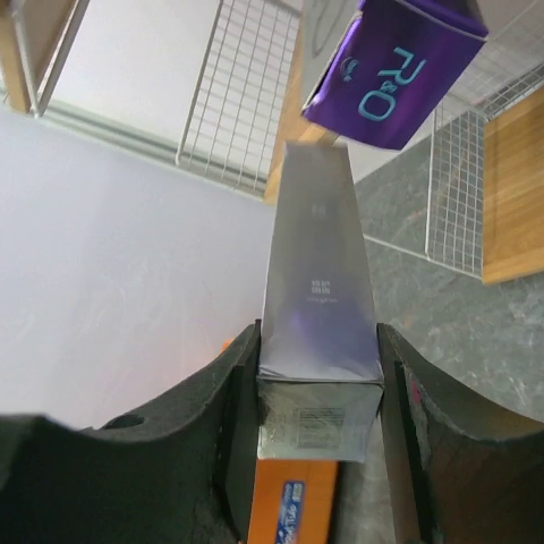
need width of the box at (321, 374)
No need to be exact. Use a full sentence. The width of the box at (321, 374) is 3 centimeters.
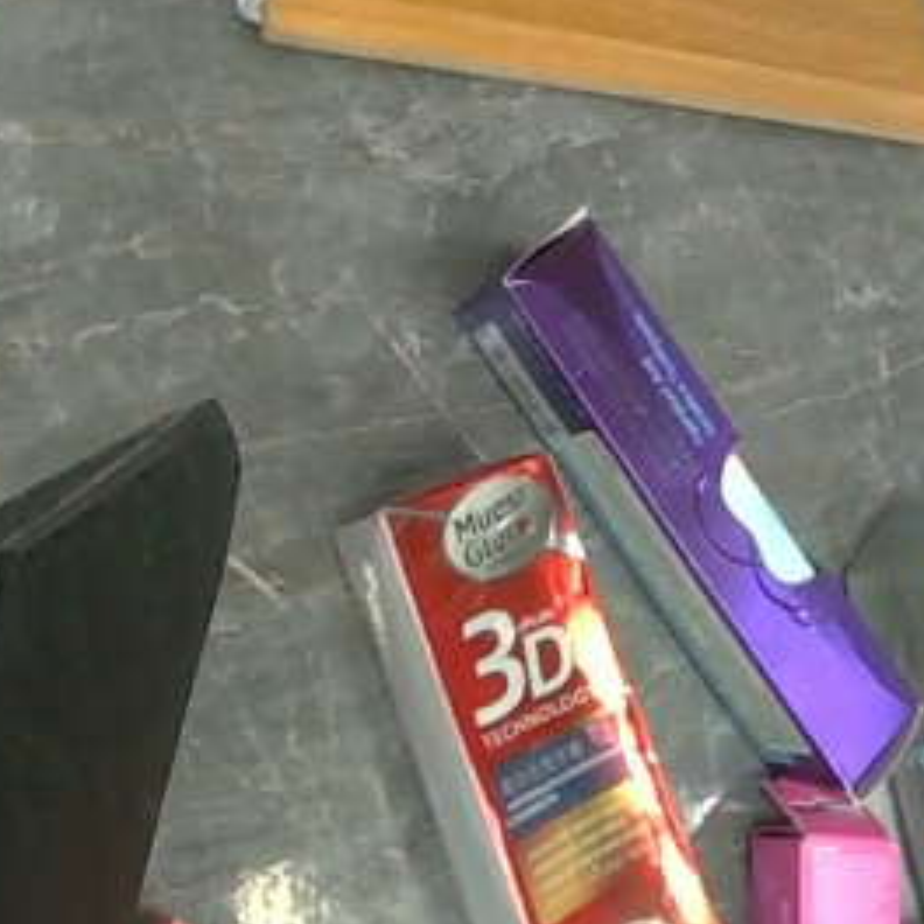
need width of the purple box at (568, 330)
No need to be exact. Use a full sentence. The width of the purple box at (568, 330) is 5 centimeters.
